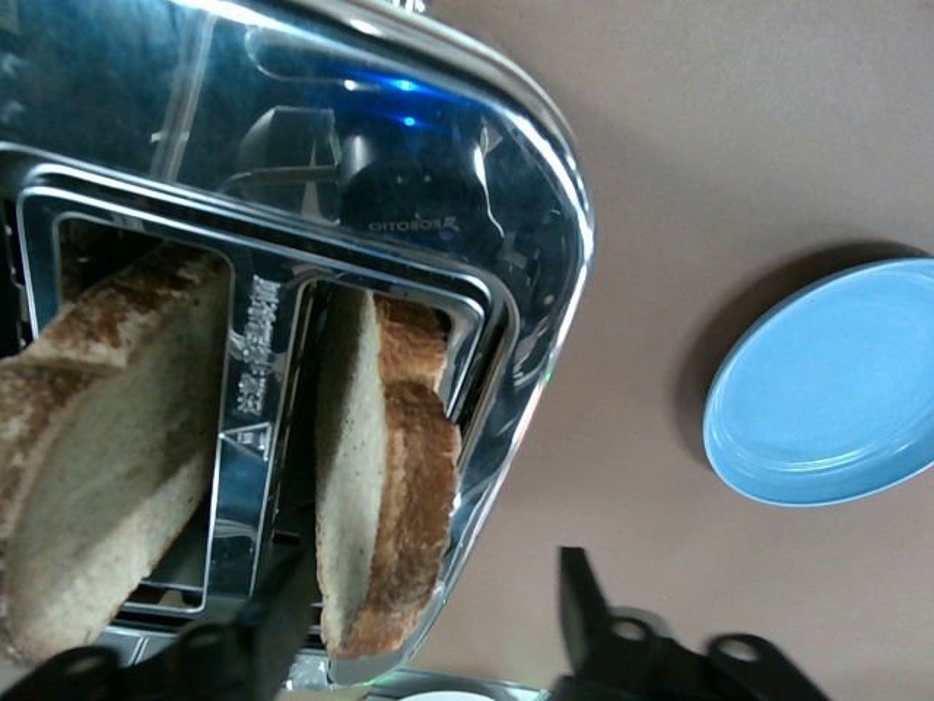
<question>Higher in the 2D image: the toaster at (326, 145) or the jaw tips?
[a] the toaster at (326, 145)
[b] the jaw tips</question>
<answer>a</answer>
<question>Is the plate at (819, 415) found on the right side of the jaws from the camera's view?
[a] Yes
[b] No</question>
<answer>a</answer>
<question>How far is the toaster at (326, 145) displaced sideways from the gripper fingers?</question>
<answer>left 1.9 cm</answer>
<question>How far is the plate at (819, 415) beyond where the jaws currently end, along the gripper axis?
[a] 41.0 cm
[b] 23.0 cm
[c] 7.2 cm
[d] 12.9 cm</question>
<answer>b</answer>
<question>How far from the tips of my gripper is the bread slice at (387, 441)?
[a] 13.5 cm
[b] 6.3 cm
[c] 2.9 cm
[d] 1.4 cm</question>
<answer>b</answer>
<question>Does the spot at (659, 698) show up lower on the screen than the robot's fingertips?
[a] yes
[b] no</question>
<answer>a</answer>
